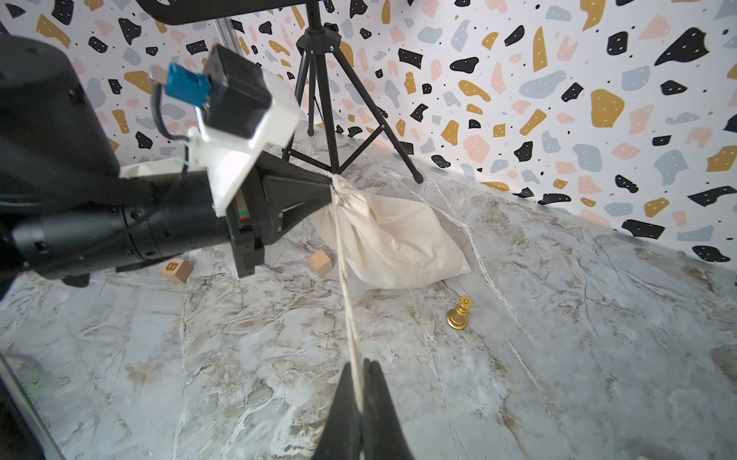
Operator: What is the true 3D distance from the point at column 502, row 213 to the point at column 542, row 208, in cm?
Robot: approximately 9.3 cm
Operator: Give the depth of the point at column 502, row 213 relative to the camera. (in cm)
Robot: approximately 52.7 cm
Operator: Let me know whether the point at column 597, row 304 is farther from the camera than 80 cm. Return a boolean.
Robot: false
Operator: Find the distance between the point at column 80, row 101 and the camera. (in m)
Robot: approximately 0.119 m
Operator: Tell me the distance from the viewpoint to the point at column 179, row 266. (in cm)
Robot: approximately 45.3 cm
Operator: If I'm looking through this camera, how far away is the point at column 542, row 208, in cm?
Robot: approximately 54.1 cm
